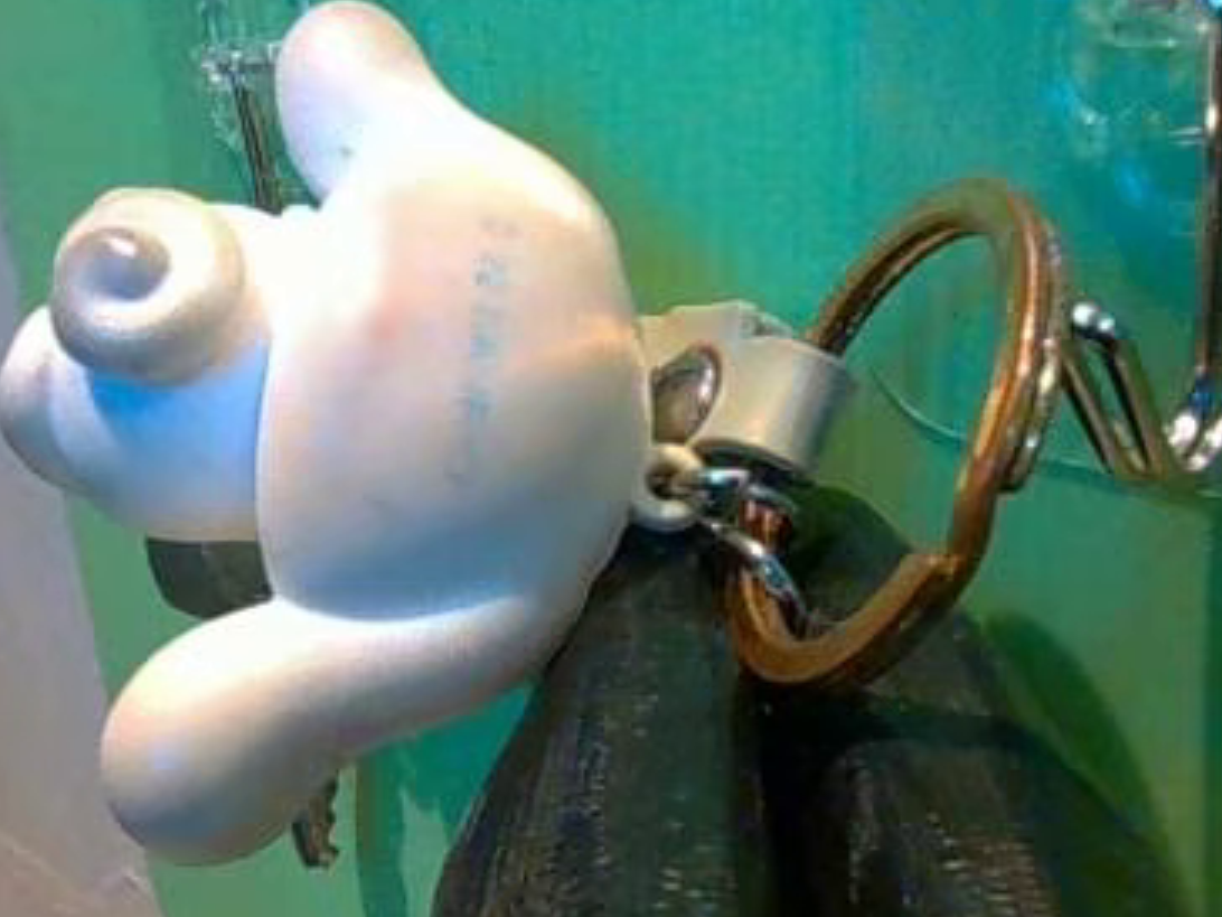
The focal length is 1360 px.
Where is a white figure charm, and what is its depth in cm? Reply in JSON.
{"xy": [381, 384], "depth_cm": 8.0}
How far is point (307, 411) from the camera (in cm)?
8.0
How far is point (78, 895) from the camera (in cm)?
34.9
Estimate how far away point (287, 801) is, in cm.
8.1
